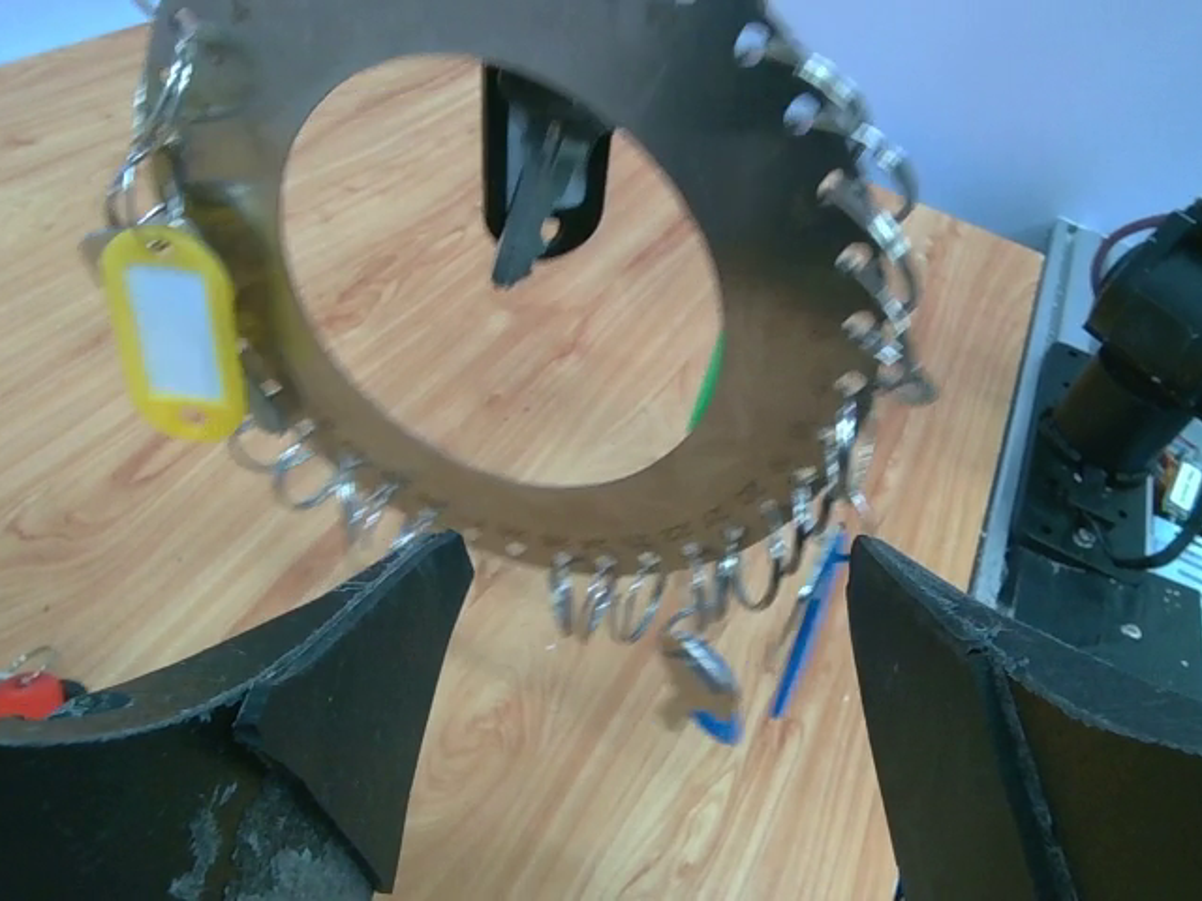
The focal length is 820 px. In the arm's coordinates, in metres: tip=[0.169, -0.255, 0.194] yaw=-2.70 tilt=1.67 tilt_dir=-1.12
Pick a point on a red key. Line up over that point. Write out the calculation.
Red key: pixel (29, 695)
Spot straight below the gripper: (565, 880)
Gap right in the image ≈ -0.191 m
Gap up in the image ≈ 0.044 m
Image right, in the arm's axes = (cos(yaw), sin(yaw)) = (cos(-2.70), sin(-2.70)) = (-0.904, -0.427)
Image up, in the arm's axes = (-sin(yaw), cos(yaw)) = (0.427, -0.904)
Move = gap right × image right + gap up × image up = -0.191 × (-0.904, -0.427) + 0.044 × (0.427, -0.904) = (0.191, 0.042) m
Target = tip + move = (0.169, -0.255) + (0.191, 0.042) = (0.360, -0.213) m
Length of the move = √(0.191² + 0.042²) = 0.196 m
Lined up already (within 0.02 m)? 0.196 ≥ 0.02, so no
